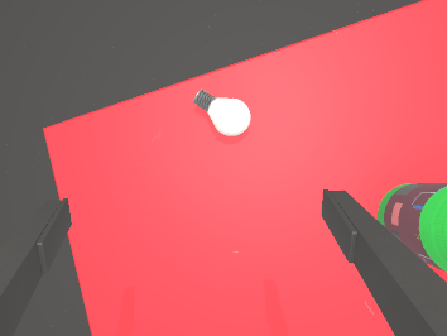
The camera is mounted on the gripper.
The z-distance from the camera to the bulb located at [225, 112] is 29.4 cm.
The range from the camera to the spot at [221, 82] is 32.4 cm.
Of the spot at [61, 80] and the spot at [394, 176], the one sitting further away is the spot at [61, 80].
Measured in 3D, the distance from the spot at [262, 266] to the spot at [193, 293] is 5.6 cm.
